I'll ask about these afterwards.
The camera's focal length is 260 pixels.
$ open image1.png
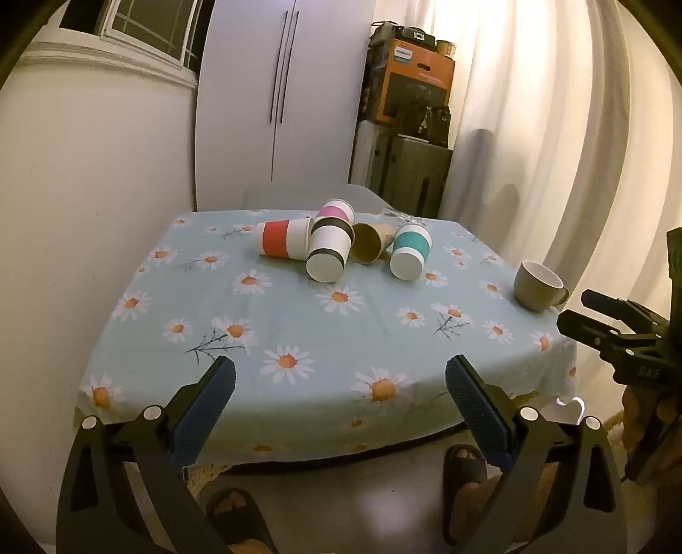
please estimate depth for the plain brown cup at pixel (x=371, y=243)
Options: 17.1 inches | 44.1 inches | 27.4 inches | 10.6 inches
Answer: 17.1 inches
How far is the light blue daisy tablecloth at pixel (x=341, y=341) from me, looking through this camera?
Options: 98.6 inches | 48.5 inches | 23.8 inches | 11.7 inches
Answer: 11.7 inches
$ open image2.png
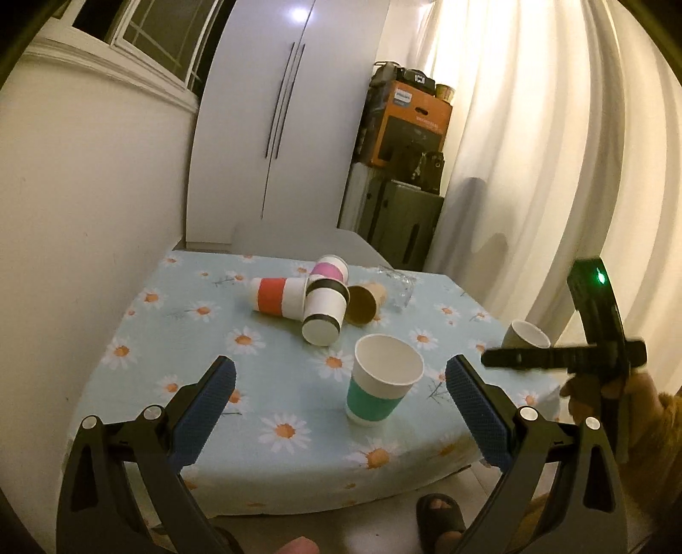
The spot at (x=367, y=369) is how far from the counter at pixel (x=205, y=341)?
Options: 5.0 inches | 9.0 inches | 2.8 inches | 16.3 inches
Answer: 9.0 inches
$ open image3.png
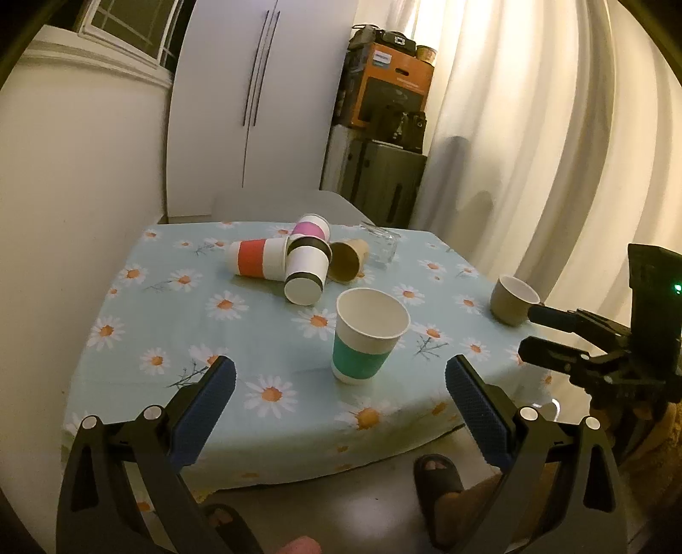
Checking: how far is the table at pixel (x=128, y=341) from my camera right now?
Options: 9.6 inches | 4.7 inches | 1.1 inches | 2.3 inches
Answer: 9.6 inches
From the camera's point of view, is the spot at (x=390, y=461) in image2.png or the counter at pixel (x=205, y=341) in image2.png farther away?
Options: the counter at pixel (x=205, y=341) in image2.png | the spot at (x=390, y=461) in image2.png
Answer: the counter at pixel (x=205, y=341) in image2.png
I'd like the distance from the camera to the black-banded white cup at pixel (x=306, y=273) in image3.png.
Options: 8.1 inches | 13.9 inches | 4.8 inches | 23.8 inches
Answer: 13.9 inches
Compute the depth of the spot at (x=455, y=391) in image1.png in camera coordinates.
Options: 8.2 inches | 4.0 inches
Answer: 4.0 inches
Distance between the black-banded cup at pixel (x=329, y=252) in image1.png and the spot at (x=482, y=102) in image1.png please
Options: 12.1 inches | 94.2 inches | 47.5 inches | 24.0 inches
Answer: 47.5 inches
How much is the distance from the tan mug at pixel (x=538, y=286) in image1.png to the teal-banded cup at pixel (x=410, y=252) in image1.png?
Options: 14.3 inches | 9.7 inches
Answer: 9.7 inches
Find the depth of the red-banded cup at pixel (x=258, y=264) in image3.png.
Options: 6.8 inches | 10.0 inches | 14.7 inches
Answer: 14.7 inches
